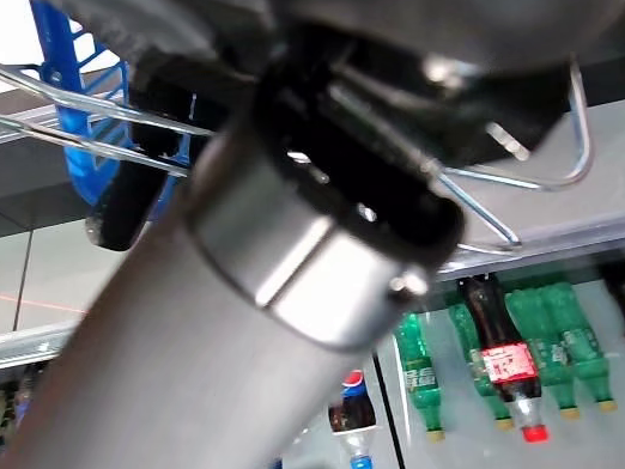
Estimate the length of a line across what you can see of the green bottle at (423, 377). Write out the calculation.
True size ≈ 5.6 cm
Edge pixels: (405, 382), (435, 374)
Apparent size = √((435 − 405)² + (382 − 374)²) = 31 px
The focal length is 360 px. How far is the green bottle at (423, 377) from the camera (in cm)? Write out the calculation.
Depth = focal length × true size / apparent size = 360 × 5.6 / 31 = 65.0 cm
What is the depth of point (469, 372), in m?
0.667
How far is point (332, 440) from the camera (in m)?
0.668
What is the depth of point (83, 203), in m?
0.855
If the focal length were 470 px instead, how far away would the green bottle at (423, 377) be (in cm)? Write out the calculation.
Depth = focal length × true size / apparent size = 470 × 5.6 / 31 = 84.9 cm
